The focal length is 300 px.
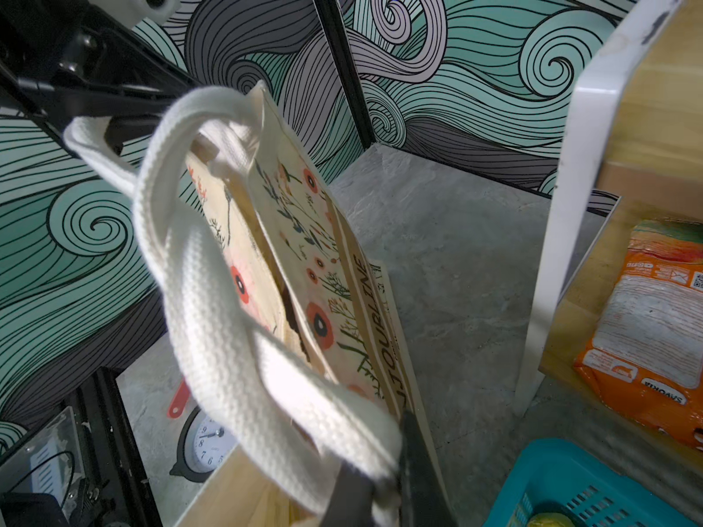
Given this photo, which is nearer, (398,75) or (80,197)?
(80,197)

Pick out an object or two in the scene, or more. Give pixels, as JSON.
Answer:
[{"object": "strap", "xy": [208, 319]}]

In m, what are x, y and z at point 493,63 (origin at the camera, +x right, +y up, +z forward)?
(0.226, 0.298, 0.441)

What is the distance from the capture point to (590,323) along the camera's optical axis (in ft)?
0.684

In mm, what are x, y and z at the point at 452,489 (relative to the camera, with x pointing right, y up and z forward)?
(112, -231, 316)

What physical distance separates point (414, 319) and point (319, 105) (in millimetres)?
511

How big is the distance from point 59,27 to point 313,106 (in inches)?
21.00

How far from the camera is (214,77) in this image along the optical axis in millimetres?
544

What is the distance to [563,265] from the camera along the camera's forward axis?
12.3 centimetres

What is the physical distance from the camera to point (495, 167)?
21.86 inches

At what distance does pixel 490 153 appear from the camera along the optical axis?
54.8 centimetres

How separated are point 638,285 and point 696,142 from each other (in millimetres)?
162

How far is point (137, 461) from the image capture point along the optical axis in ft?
1.590

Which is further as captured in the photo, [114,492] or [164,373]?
[164,373]

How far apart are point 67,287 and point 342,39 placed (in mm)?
660

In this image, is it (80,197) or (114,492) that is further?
(80,197)

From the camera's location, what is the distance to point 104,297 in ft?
1.904

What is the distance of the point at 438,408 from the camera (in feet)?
1.198
